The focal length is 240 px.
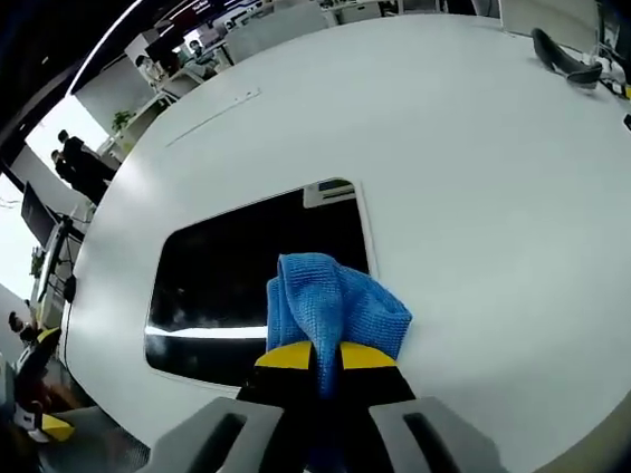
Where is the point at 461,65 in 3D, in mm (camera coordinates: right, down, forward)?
(248, -289, 257)

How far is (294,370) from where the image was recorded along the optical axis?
78 mm

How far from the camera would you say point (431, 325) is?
120mm

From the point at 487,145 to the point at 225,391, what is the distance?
30.6cm

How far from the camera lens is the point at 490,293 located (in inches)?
4.49

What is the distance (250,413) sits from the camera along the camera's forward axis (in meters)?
0.05

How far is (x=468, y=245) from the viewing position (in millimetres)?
134

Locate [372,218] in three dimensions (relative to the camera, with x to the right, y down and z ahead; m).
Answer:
(0.042, -0.014, 0.169)

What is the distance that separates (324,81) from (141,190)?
426 millimetres

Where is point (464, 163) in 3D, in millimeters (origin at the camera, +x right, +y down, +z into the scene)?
(127, -62, 165)

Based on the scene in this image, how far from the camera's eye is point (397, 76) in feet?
0.91

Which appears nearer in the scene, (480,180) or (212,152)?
(480,180)

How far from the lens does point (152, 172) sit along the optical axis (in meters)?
0.42

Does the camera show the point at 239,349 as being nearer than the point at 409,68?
Yes

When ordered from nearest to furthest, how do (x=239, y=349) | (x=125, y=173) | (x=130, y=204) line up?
1. (x=239, y=349)
2. (x=130, y=204)
3. (x=125, y=173)

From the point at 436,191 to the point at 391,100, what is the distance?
15.4 centimetres

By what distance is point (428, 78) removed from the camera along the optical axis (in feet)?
0.83

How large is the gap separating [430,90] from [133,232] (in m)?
0.50

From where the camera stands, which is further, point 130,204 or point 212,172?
point 130,204

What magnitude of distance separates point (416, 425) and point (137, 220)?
0.45 m

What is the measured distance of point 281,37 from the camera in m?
0.76

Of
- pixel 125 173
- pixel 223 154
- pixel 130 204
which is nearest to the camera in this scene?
pixel 223 154

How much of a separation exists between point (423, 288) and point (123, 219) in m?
0.53
